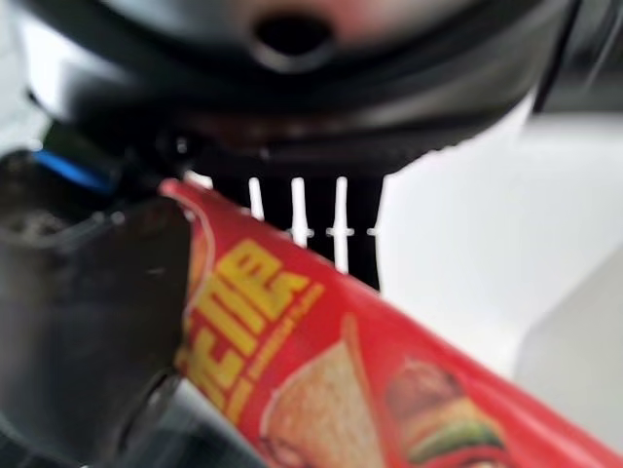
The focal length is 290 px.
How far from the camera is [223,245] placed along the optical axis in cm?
8.1

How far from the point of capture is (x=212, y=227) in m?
0.082

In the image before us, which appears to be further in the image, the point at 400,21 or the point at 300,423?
the point at 300,423

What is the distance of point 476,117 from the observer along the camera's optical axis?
61 millimetres

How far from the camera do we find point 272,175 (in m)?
0.078

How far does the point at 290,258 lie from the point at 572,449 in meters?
0.077

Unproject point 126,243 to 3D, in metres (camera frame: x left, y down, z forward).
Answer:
(0.037, 0.000, 0.058)

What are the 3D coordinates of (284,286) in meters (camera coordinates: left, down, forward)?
(0.007, 0.011, 0.078)

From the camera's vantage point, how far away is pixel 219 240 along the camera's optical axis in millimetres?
81

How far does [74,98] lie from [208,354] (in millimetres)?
63

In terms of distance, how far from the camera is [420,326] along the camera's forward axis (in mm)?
81

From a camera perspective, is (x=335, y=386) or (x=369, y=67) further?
(x=335, y=386)

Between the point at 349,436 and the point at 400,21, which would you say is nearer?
the point at 400,21

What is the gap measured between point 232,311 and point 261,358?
1.4 cm

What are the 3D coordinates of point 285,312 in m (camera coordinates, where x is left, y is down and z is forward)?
(0.007, 0.018, 0.078)

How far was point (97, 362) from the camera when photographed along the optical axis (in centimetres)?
6.2

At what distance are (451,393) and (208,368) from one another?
0.199ft

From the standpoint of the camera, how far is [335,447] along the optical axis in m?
0.069

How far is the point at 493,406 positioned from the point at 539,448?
1.1 cm

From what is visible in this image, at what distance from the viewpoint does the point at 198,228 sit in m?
0.080

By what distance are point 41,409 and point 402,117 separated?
3.80 inches
